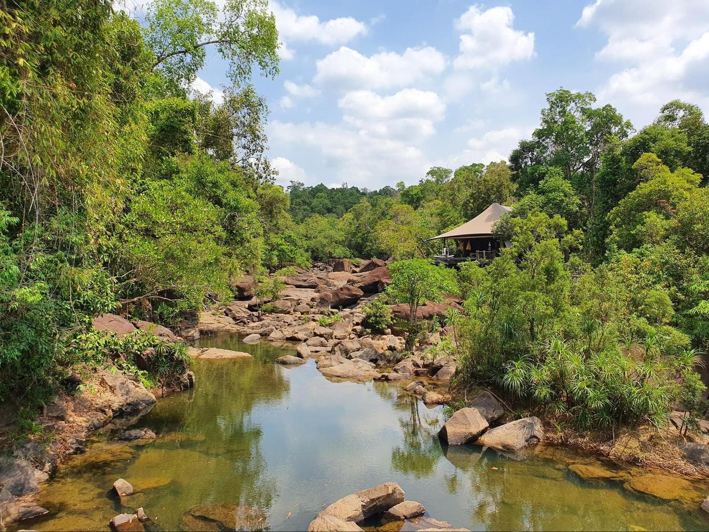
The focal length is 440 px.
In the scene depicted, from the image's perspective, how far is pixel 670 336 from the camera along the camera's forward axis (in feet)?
30.7

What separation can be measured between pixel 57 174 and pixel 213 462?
607 cm

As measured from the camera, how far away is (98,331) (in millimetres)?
8672

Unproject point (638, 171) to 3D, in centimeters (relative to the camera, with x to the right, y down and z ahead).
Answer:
(1396, -466, 2141)

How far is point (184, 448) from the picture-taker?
30.8 ft

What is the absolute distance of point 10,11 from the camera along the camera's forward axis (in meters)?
5.79

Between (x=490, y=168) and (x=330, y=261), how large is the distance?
2373 centimetres

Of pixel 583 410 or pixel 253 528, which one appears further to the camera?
pixel 583 410

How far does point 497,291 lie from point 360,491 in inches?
242

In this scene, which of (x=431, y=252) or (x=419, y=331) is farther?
(x=431, y=252)

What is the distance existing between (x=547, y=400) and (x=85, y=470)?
9588 millimetres

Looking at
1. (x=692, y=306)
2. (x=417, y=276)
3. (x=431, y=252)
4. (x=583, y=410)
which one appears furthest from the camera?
(x=431, y=252)

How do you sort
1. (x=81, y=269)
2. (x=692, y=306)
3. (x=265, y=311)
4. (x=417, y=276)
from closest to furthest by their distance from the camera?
(x=81, y=269) → (x=692, y=306) → (x=417, y=276) → (x=265, y=311)

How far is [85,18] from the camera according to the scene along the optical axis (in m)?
6.66

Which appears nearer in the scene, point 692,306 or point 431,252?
point 692,306

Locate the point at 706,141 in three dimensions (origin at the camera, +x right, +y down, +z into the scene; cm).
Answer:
(1755, -623, 2172)

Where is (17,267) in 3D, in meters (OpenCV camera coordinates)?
(-4.71, 0.02, 6.09)

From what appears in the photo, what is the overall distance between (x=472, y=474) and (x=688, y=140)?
75.9 ft

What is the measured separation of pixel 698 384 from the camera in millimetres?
8570

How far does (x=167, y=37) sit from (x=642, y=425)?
18591mm

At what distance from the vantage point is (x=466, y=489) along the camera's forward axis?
26.3ft

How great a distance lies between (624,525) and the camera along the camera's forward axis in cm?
682

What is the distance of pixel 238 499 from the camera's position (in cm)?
738
